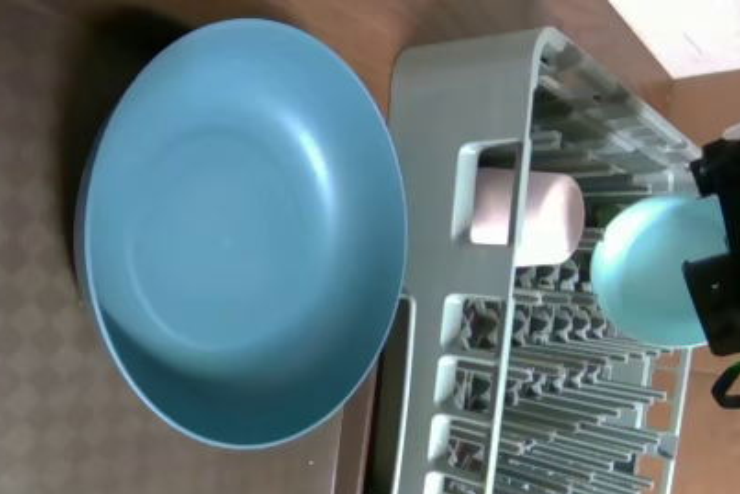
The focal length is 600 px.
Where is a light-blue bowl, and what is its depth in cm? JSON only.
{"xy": [669, 232], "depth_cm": 40.9}
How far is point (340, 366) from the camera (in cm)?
34.7
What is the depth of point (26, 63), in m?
0.246
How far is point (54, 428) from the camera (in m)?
0.274
